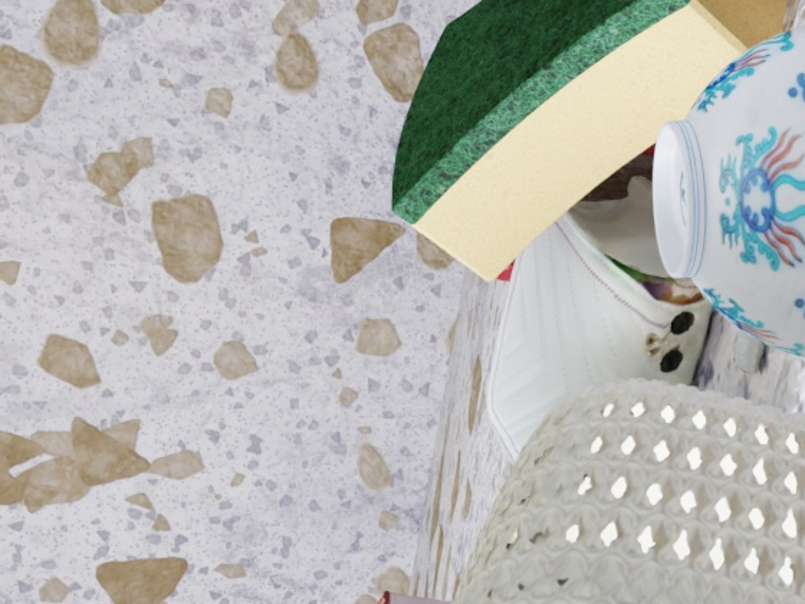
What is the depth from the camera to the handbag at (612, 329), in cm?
83.0
